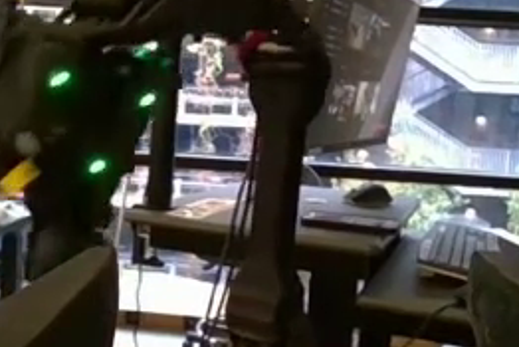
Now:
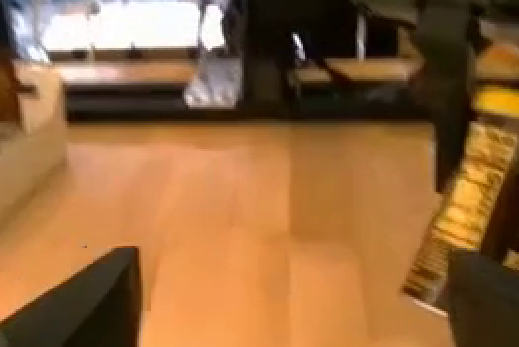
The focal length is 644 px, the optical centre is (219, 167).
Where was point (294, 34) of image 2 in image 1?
out of view
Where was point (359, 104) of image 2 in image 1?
out of view
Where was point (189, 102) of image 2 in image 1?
out of view
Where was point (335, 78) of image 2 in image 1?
out of view
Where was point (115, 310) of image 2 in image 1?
on the gripper
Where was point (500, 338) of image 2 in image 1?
on the gripper
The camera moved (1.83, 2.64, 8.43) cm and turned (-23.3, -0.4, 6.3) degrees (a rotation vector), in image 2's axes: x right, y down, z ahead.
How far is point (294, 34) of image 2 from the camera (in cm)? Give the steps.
Same point in image 1: out of view, so can't triangulate
Estimated depth ≈ 63.4 cm
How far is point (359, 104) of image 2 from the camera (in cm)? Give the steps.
Same point in image 1: out of view, so can't triangulate
Estimated depth ≈ 64.9 cm
